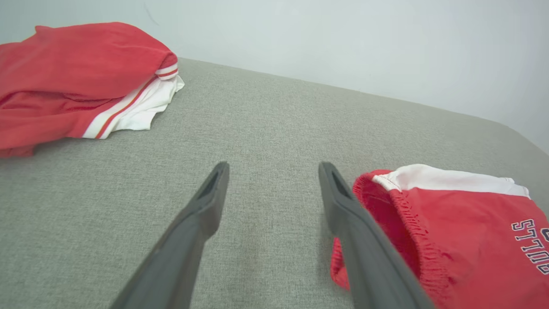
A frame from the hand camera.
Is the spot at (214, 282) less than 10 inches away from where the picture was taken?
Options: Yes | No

Yes

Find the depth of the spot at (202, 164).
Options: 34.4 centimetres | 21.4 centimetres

21.4 centimetres

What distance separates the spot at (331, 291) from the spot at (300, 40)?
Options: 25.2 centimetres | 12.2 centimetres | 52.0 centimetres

52.0 centimetres

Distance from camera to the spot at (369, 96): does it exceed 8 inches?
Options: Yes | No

Yes

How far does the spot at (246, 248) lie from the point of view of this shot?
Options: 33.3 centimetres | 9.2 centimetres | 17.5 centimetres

17.5 centimetres

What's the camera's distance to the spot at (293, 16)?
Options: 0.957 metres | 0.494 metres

0.494 metres

